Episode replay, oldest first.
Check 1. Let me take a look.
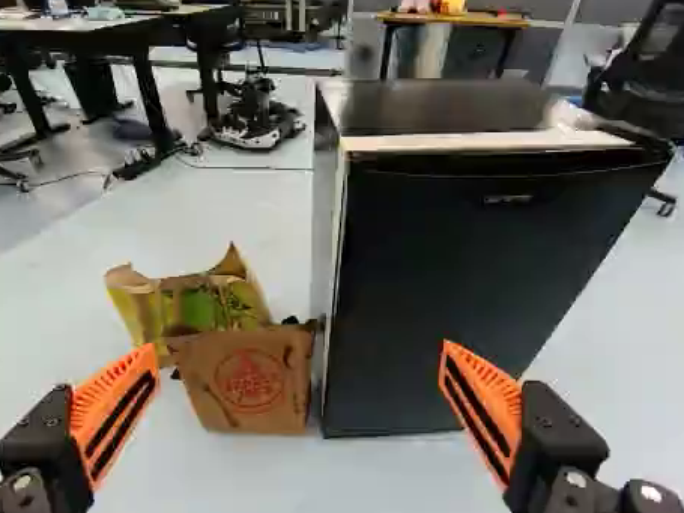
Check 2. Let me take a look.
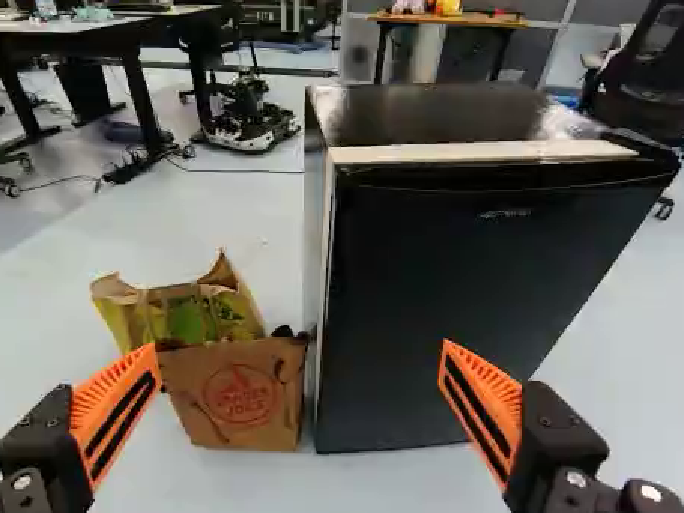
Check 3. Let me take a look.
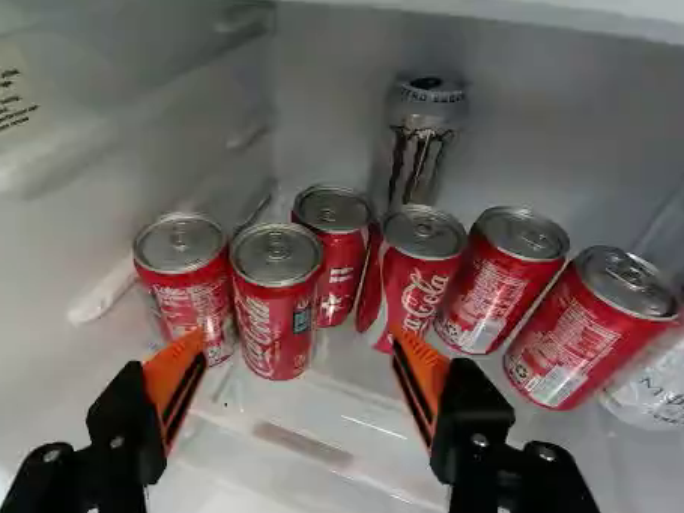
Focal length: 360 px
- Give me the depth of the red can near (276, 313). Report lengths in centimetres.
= 20.0
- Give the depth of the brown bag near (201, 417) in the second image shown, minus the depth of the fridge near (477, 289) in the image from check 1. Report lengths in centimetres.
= 27.1
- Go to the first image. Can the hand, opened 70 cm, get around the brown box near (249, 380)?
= yes
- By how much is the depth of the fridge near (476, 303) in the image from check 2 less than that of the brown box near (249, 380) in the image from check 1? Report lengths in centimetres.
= 31.0
